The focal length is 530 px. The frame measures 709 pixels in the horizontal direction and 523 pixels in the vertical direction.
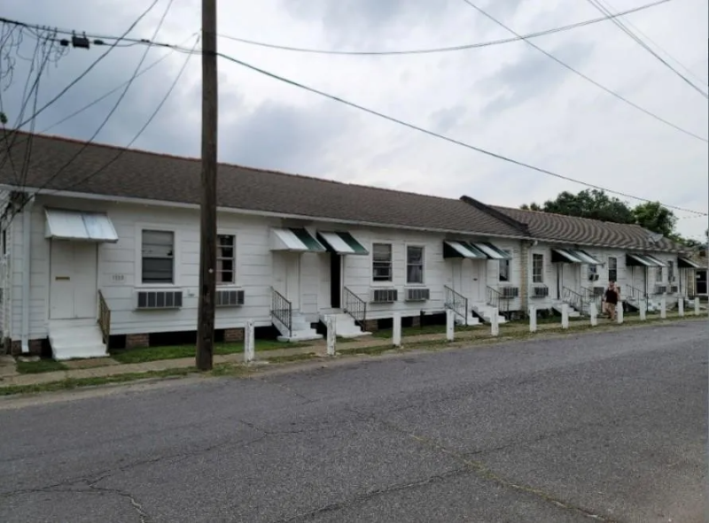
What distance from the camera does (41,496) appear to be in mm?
4242

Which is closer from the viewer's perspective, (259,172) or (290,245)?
(290,245)

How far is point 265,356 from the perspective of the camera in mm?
11875

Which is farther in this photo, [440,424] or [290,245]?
[290,245]

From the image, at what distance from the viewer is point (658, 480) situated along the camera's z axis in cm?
470

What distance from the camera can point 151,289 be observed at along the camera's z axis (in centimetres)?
1328

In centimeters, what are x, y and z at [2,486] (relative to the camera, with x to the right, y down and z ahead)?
(-296, 189, 445)

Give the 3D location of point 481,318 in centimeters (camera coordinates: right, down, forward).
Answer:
(504, 225, 2097)

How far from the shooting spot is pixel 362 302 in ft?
55.5

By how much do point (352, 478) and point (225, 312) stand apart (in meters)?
10.6

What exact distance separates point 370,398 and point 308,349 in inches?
218

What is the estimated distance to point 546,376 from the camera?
941cm

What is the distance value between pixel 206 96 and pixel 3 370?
641 cm

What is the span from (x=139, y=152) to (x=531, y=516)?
51.6 ft

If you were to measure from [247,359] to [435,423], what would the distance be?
5507 millimetres

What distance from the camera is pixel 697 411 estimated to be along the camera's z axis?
704 centimetres

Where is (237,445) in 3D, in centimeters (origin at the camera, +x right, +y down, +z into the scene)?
(-121, 191, 547)

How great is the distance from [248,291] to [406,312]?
629 cm

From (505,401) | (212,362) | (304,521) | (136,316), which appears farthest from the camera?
(136,316)

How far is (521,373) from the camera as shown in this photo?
9.66m

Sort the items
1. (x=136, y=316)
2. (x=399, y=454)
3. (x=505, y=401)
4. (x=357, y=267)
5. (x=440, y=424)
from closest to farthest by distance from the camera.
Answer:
1. (x=399, y=454)
2. (x=440, y=424)
3. (x=505, y=401)
4. (x=136, y=316)
5. (x=357, y=267)

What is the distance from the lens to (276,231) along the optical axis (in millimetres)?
15414

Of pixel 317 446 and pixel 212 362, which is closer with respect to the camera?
pixel 317 446
